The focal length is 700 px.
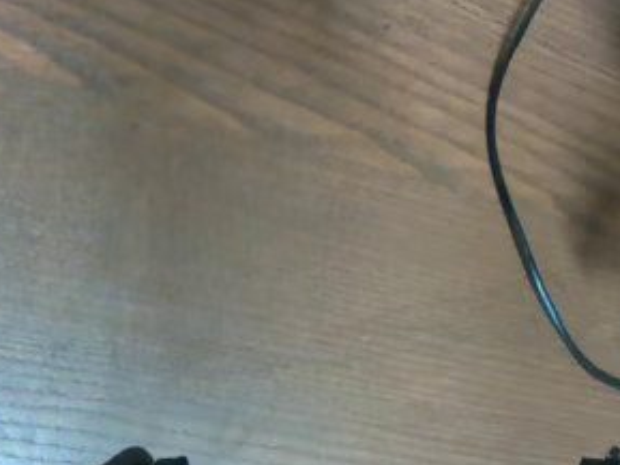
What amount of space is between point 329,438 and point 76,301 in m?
0.128

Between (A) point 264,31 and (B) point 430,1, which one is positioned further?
(B) point 430,1

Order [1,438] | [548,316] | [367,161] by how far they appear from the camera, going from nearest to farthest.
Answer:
[1,438], [367,161], [548,316]

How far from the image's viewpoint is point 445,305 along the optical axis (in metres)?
0.347

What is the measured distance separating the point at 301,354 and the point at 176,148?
0.108 meters

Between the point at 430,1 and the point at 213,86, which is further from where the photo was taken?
the point at 430,1

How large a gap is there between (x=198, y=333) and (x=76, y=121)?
10.4cm

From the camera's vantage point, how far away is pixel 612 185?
1.249 ft

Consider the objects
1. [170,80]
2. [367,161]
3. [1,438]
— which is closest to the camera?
[1,438]

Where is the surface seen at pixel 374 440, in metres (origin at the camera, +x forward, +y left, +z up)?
(0.331, -0.031, -0.100)

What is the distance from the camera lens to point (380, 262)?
1.111 ft

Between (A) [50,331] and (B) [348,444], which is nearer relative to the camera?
(A) [50,331]

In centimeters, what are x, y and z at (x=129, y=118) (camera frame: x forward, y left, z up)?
(31.1, 7.6, 4.9)

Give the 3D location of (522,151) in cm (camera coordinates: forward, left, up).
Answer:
(36.5, -11.4, 4.4)

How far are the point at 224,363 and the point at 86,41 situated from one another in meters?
0.150

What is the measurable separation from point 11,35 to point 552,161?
0.267m

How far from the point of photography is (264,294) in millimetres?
322

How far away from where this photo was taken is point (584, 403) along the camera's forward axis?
0.366 m

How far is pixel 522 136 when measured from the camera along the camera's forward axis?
0.366 meters

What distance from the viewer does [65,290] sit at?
0.299 metres

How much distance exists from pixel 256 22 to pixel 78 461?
8.16 inches

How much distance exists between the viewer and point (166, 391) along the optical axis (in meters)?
0.307

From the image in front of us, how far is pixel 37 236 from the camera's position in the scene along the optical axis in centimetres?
29.7
